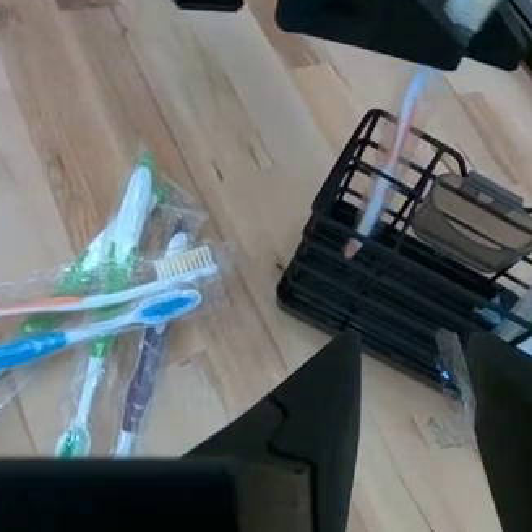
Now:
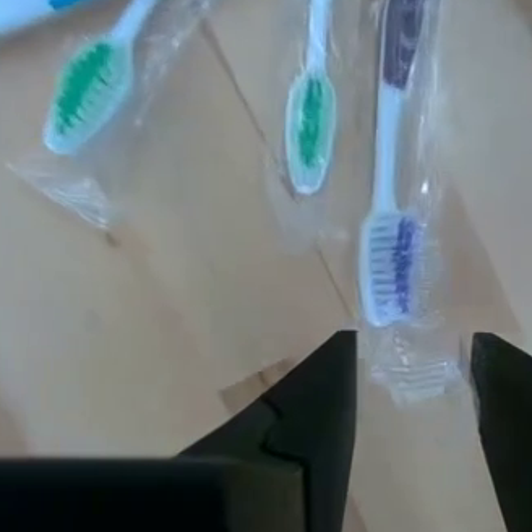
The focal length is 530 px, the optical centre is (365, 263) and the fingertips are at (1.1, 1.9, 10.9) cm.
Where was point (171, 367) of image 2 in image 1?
out of view
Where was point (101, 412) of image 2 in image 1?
out of view
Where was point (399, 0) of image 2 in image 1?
[136, 383]
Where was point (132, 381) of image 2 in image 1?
out of view
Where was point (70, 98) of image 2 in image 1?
out of view
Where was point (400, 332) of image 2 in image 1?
out of view
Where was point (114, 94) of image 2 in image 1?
out of view
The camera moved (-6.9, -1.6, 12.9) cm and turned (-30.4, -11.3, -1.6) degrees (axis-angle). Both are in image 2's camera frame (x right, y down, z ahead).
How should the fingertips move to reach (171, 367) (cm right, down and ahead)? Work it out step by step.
Same point in image 1: out of view, so can't triangulate
Depth by eye ≈ 14.6 cm
Right of the camera = (x − centre x) × depth ÷ focal length = (171 − 365) × 14.6 ÷ 530 = -5.3 cm
Down from the camera = (y − centre y) × depth ÷ focal length = (367 − 263) × 14.6 ÷ 530 = 2.9 cm
From the fingertips = (right, down, depth) − fingertips = (-5.3, 2.9, 14.6) − (1.1, 1.9, 10.9) = (-6.4, 1.0, 3.7) cm
Between the fingers? no
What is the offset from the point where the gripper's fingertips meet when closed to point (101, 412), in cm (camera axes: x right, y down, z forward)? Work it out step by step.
Same point in image 1: out of view, so can't triangulate
Depth by eye ≈ 14.5 cm
Right of the camera = (x − centre x) × depth ÷ focal length = (101 − 365) × 14.5 ÷ 530 = -7.2 cm
Down from the camera = (y − centre y) × depth ÷ focal length = (412 − 263) × 14.5 ÷ 530 = 4.1 cm
From the fingertips = (right, down, depth) − fingertips = (-7.2, 4.1, 14.5) − (1.1, 1.9, 10.9) = (-8.3, 2.2, 3.6) cm
Between the fingers? no
